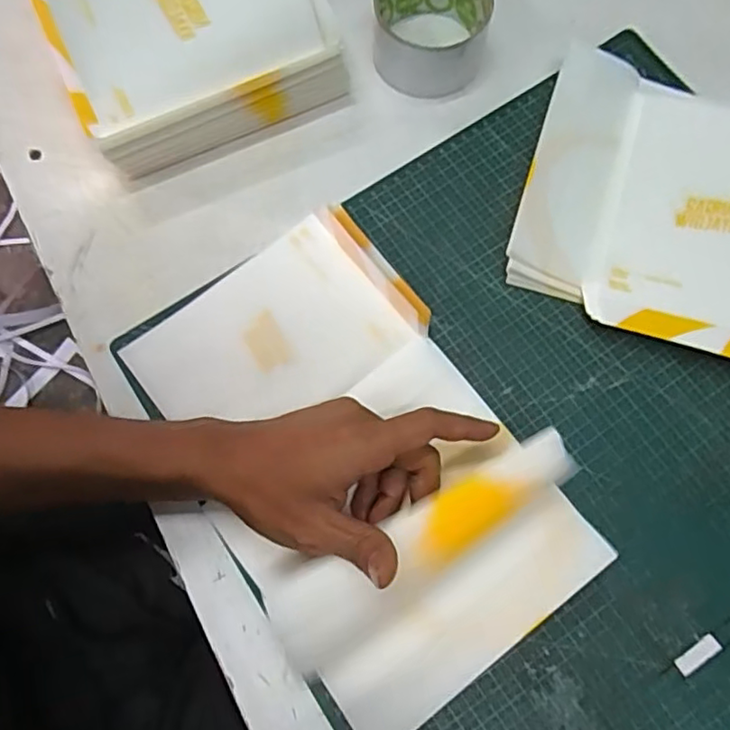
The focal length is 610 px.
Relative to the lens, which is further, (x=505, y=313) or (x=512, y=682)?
(x=505, y=313)

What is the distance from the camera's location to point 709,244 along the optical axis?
0.406m

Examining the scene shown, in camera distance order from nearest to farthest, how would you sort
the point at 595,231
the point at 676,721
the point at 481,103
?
the point at 676,721
the point at 595,231
the point at 481,103

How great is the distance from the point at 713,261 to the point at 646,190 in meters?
0.065

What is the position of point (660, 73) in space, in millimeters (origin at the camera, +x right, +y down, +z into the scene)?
(218, -215, 463)

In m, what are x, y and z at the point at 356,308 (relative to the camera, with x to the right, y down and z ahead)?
(-0.006, -0.037, 0.400)

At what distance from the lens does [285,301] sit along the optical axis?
408mm

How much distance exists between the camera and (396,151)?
0.446m

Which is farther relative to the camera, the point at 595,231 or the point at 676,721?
the point at 595,231

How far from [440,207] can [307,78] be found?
0.126 metres

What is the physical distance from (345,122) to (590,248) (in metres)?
0.198

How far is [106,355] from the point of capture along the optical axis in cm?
40.5

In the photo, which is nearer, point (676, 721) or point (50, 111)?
point (676, 721)

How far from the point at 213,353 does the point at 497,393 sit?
0.186m

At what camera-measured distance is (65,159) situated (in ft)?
1.479

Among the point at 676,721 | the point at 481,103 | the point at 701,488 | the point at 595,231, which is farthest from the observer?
the point at 481,103

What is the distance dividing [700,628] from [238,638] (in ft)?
0.876

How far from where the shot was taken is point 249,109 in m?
0.424

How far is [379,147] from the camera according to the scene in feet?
1.468

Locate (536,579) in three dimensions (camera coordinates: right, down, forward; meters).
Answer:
(0.098, 0.123, 0.344)

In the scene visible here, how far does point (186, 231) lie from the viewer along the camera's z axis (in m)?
0.430

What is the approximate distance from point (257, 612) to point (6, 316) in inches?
39.55

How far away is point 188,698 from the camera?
42.7cm
